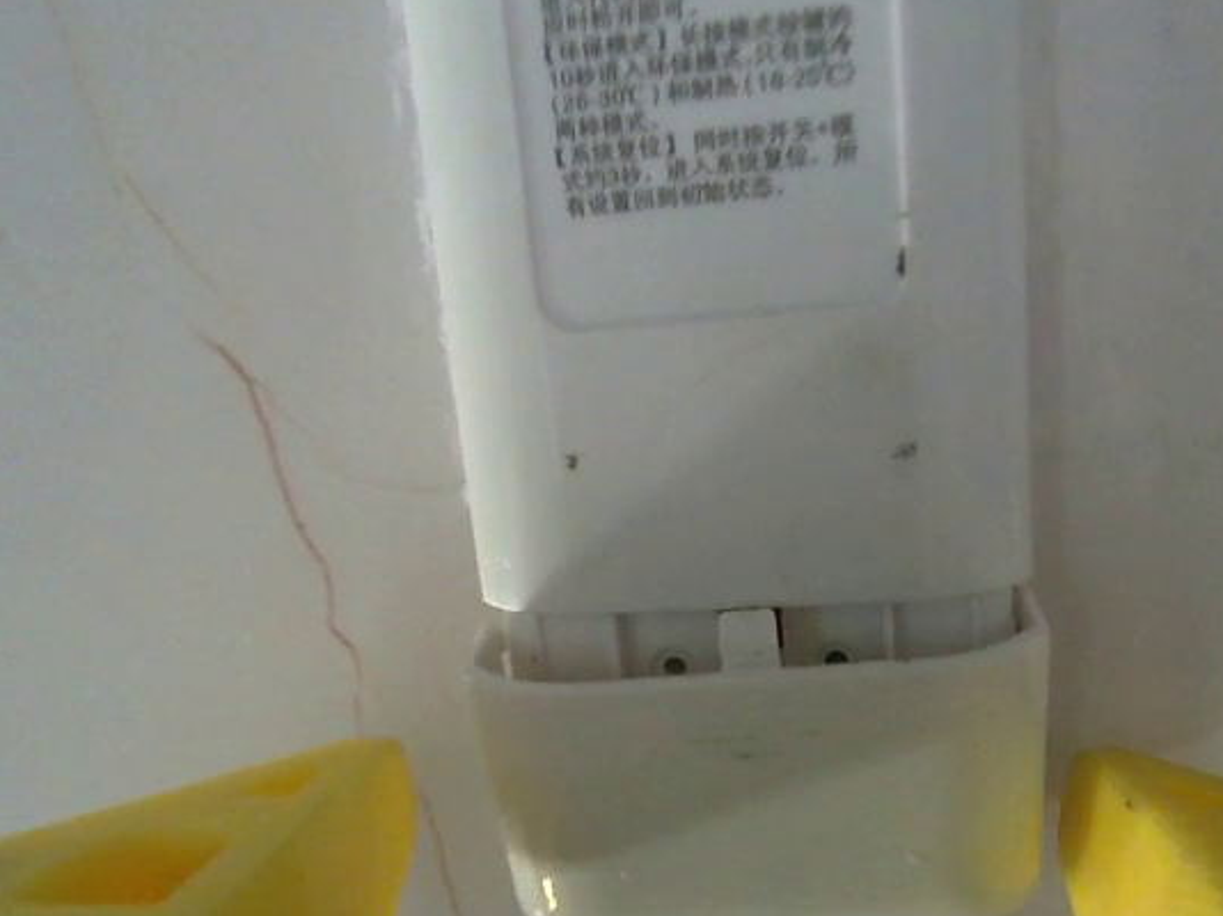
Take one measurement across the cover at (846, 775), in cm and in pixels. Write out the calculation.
True size ≈ 5.3 cm
Endpoints: (498, 799), (1042, 762)
Size in the image = √((1042 - 498)² + (799 - 762)²) = 545 px
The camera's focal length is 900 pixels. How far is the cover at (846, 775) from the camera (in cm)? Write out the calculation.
Depth = focal length · true size / size in the image = 900 · 5.3 / 545 = 8.8 cm
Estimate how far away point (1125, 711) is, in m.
0.097
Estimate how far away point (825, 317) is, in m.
0.075
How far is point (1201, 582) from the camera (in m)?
0.093
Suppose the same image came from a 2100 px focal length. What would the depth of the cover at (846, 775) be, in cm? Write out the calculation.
Depth = focal length · true size / size in the image = 2100 · 5.3 / 545 = 20.4 cm
